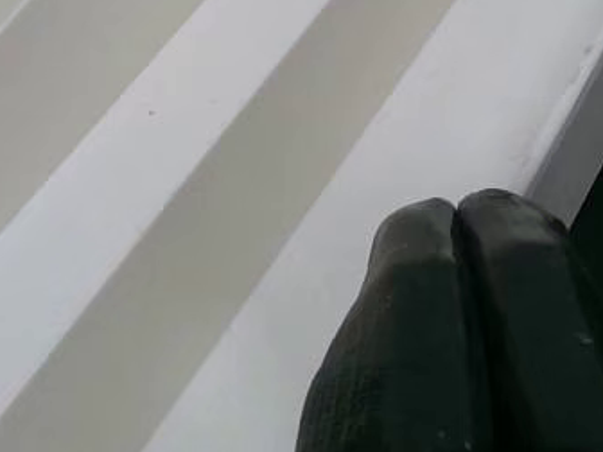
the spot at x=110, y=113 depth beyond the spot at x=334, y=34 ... 32mm
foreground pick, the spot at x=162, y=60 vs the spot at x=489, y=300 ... the spot at x=489, y=300
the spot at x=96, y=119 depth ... 158mm
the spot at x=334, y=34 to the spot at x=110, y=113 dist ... 56mm
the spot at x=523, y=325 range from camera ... 62mm
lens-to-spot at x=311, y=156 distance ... 132mm
